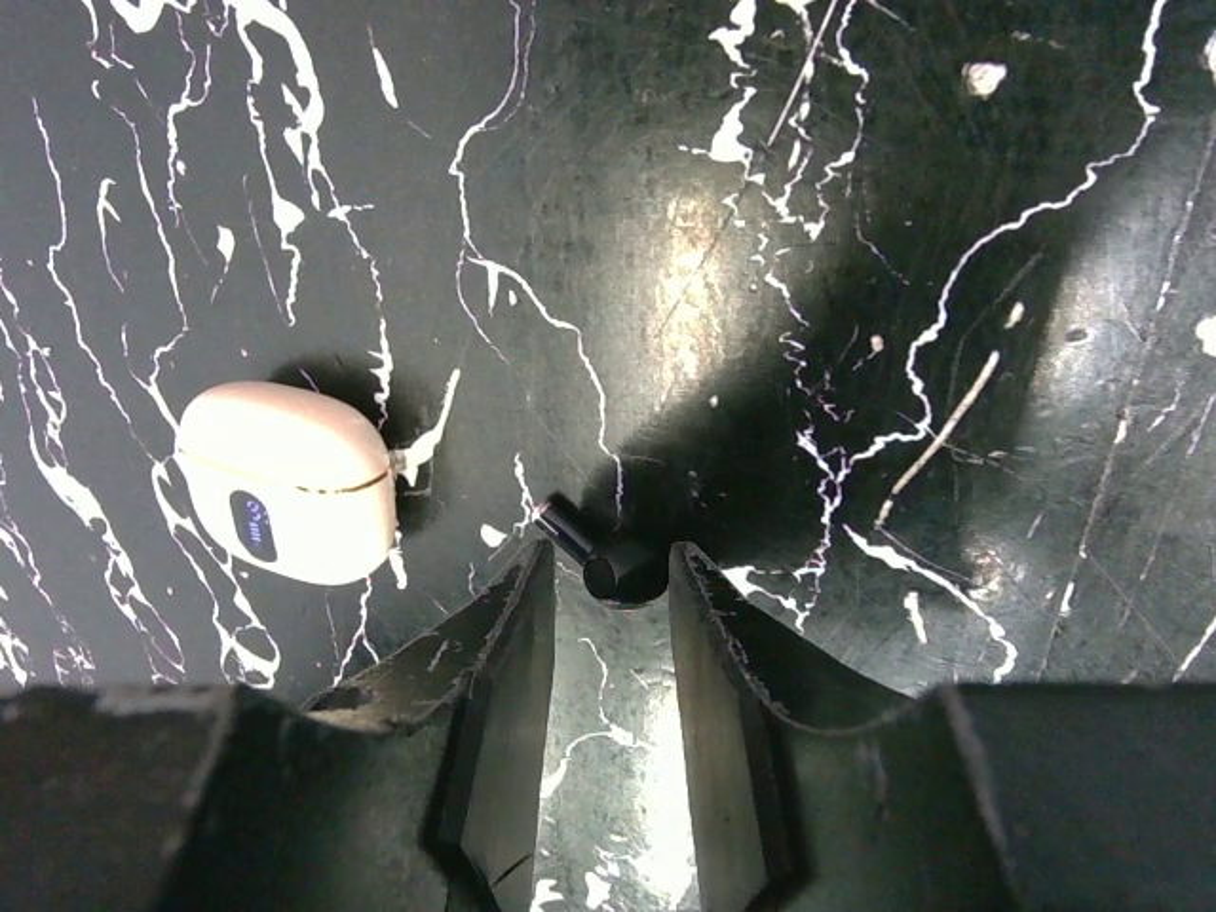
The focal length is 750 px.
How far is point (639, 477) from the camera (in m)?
0.15
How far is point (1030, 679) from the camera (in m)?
0.13
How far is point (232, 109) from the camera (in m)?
0.15
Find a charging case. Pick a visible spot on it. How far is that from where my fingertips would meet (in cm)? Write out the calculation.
Where the fingertips would meet: at (606, 561), depth ≈ 14.9 cm
Charging case: at (285, 466), depth ≈ 15.6 cm
Forward = object depth - fingertip depth = 15.6 - 14.9 = 0.7 cm
Right of the fingertips ≈ -6.8 cm
Down from the fingertips ≈ -1.9 cm
Straight-line distance = sqrt(forward^2 + right^2 + down^2) = sqrt(0.7^2 + (-6.8)^2 + (-1.9)^2) = 7.1 cm
